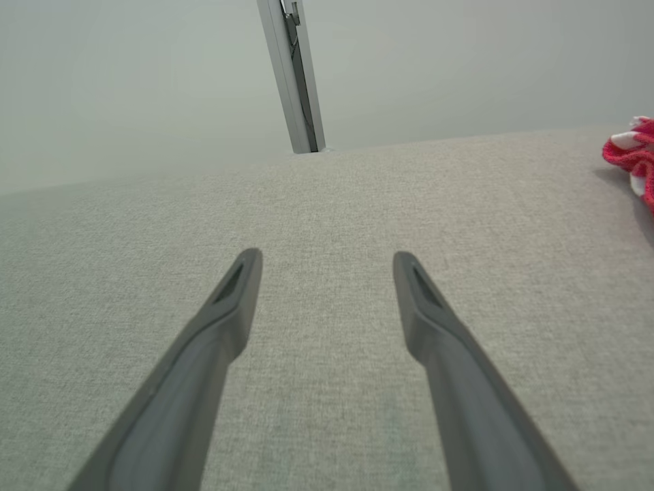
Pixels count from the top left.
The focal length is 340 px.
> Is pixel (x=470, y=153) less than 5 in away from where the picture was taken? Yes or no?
no
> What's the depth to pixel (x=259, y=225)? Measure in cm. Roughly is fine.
about 27 cm
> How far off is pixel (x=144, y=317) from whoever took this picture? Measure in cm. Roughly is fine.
about 21 cm
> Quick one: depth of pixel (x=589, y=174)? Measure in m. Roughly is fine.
about 0.26 m
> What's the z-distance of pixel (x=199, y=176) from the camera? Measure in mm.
about 388 mm
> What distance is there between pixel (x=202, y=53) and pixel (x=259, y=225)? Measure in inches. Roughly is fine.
about 20 in
